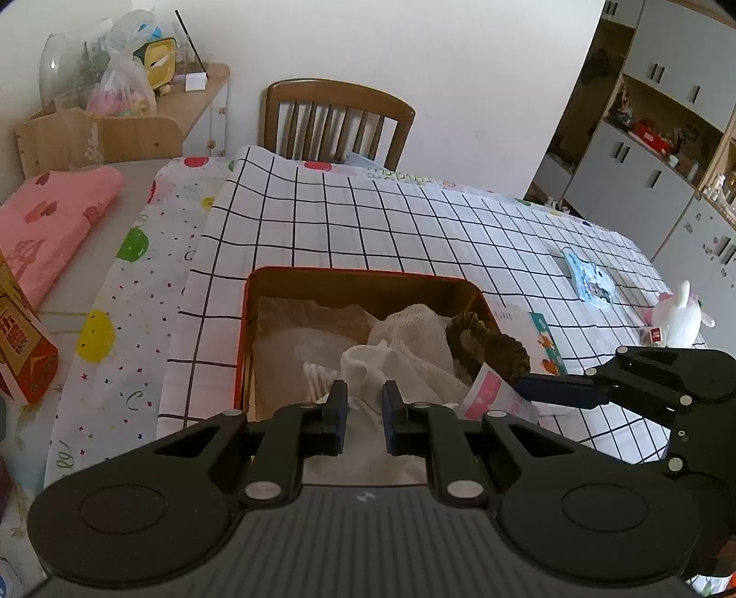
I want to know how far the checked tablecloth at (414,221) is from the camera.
~43 centimetres
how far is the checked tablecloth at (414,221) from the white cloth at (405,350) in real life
~27 centimetres
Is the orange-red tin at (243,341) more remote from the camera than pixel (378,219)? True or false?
False
